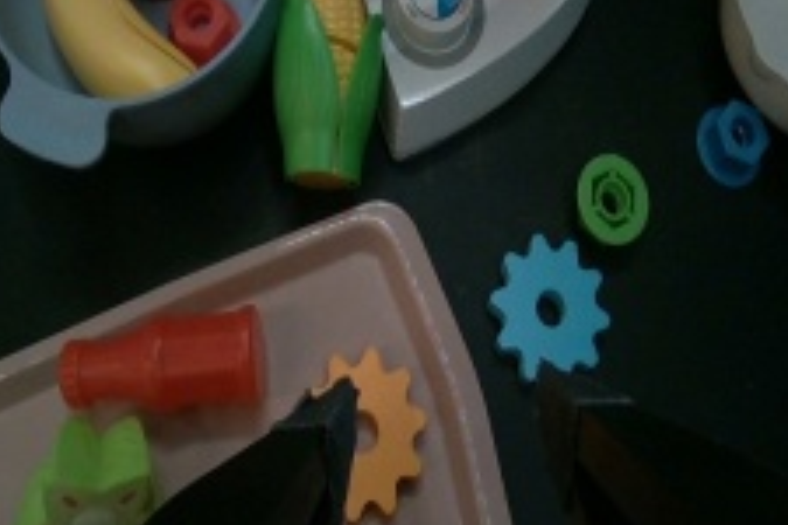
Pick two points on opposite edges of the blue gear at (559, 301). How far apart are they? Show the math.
Real size ≈ 4.8 cm
Edge pixels: (496, 316), (598, 293)
Apparent size = sqrt((598 - 496)^2 + (316 - 293)^2) = 105 px
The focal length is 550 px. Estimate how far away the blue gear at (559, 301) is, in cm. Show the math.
Distance = focal length * real size / apparent size = 550 * 4.8 / 105 = 25.1 cm
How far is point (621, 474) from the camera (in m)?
0.097
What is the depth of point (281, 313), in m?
0.242
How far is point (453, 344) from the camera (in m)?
0.238
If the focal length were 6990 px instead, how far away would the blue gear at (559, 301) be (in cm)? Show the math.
Distance = focal length * real size / apparent size = 6990 * 4.8 / 105 = 319.5 cm
